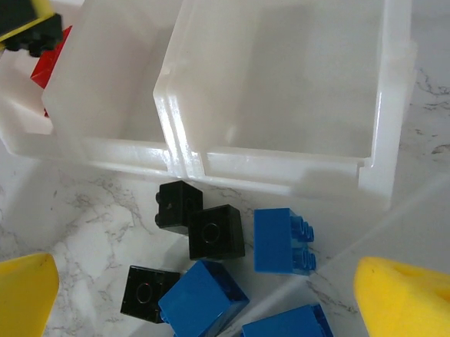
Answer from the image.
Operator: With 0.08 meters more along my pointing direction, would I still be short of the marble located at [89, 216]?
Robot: Yes.
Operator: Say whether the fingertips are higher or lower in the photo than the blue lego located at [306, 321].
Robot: In the photo, the fingertips appear higher than the blue lego located at [306, 321].
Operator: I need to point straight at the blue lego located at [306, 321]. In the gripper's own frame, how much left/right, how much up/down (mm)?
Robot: It's 49 millimeters right and 63 millimeters down in the gripper's frame.
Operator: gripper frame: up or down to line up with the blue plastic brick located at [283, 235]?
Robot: Shift down.
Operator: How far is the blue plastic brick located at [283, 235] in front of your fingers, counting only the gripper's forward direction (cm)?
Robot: Looks like 5.1 centimeters.
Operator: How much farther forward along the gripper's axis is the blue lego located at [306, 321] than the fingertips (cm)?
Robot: It's 3.0 centimeters.
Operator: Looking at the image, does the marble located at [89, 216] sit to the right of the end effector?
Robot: No.
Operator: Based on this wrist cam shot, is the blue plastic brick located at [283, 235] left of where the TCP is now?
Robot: No.
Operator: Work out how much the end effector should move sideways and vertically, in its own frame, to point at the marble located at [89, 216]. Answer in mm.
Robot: In the end effector's frame, pointing the fingers straight at the marble located at [89, 216] calls for a shift of 111 millimeters left and 99 millimeters down.
